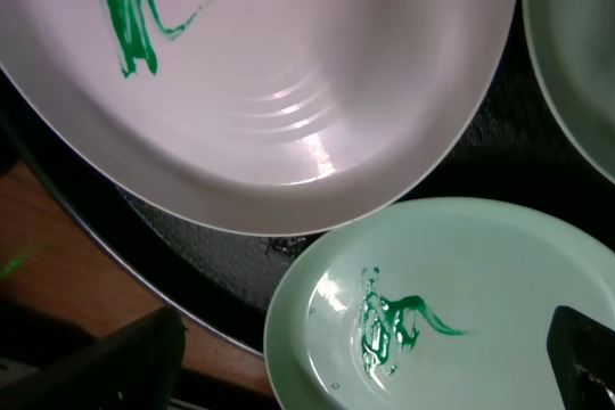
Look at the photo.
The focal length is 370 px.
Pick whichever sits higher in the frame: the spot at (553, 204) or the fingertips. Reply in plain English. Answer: The spot at (553, 204) is higher in the frame.
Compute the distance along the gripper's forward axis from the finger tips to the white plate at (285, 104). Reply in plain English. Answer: Projected onto the approach axis, the distance from the fingertips to the white plate at (285, 104) comes to 0.085 m.
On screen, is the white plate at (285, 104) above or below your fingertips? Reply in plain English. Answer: The white plate at (285, 104) appears above the fingertips in the photo.
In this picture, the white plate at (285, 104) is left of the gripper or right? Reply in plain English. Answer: The white plate at (285, 104) is positioned to the gripper's left.
